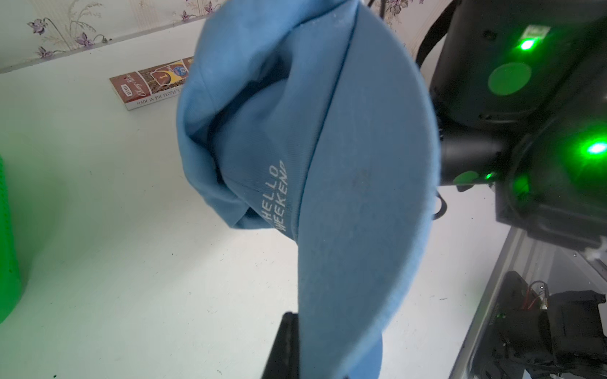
(1) Of the spot at (535,360) and the spot at (513,288), which lies nearer to the camera?
Solution: the spot at (535,360)
(2) which one is more distant the spot at (562,67) or the spot at (257,342)
Solution: the spot at (257,342)
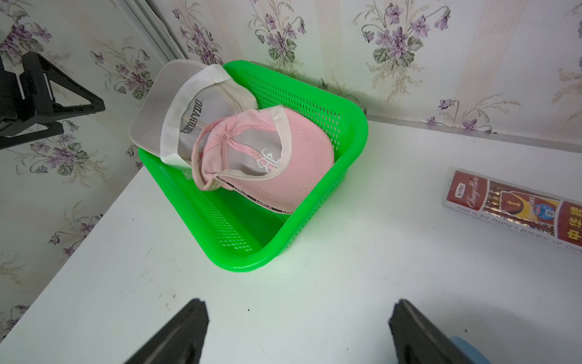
(3) Of the spot at (286,258) and the pink cap @ (283,151), which lies nearer to the camera?
Solution: the spot at (286,258)
(4) which one is more distant the red pencil box @ (524,210) or the spot at (65,301)
Solution: the spot at (65,301)
